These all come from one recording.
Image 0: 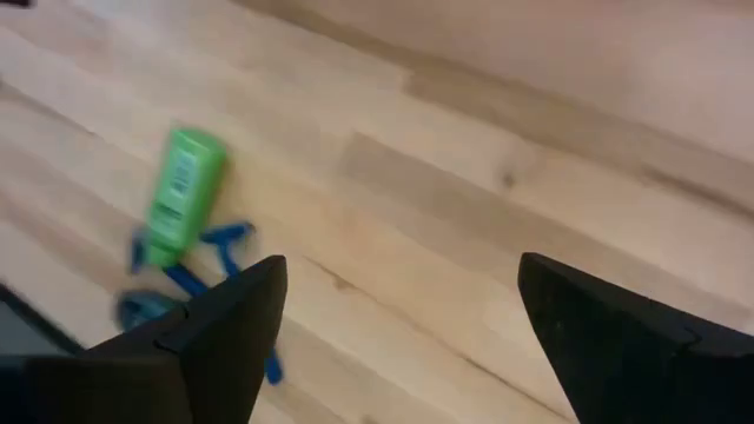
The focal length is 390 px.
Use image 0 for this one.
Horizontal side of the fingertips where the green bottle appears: left
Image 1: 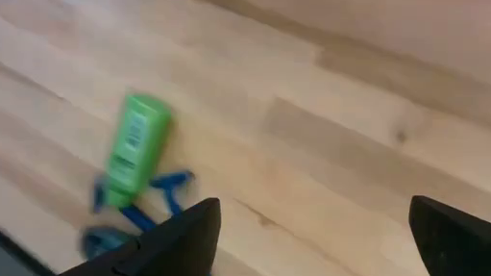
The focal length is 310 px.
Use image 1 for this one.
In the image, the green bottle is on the left.
